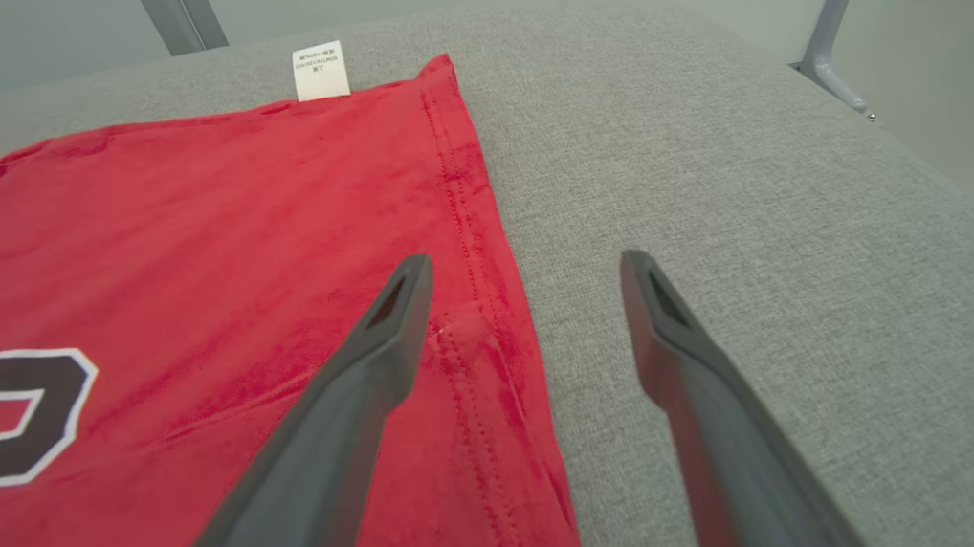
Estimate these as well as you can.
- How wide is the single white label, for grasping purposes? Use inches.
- About 1 in, judging by the image.
